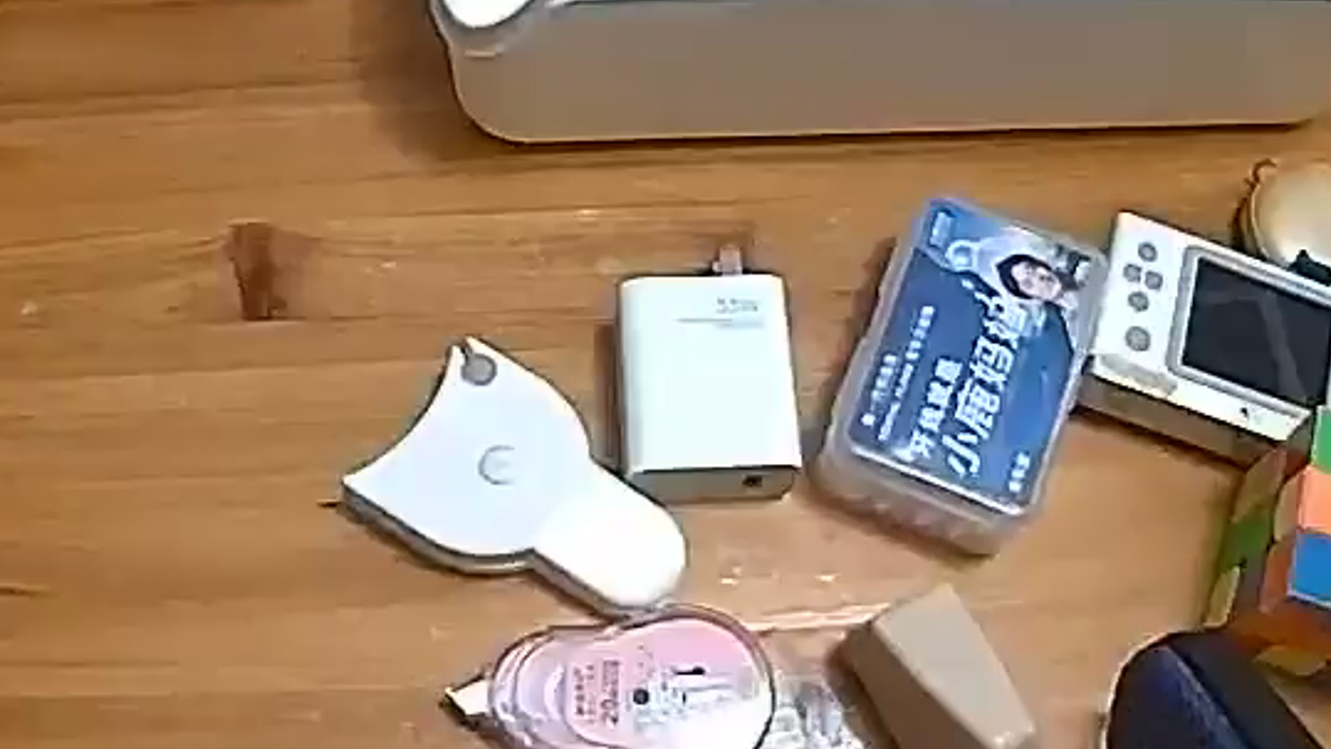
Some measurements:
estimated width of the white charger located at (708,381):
1.8 inches
